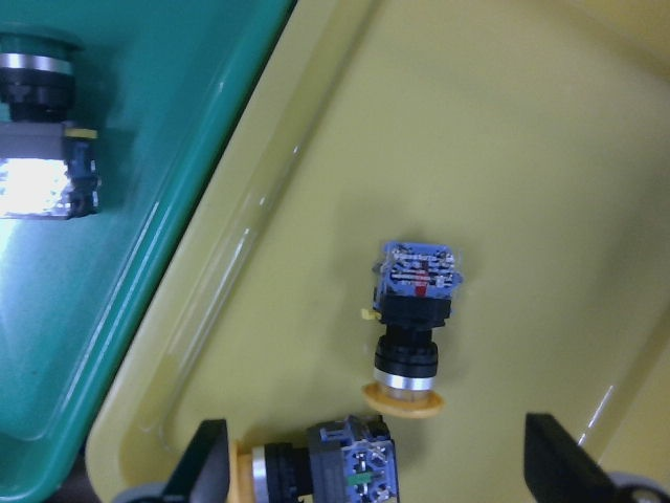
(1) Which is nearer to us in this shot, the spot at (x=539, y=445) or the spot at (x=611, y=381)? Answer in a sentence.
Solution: Of the spot at (x=539, y=445) and the spot at (x=611, y=381), the lower depth value goes to the spot at (x=539, y=445).
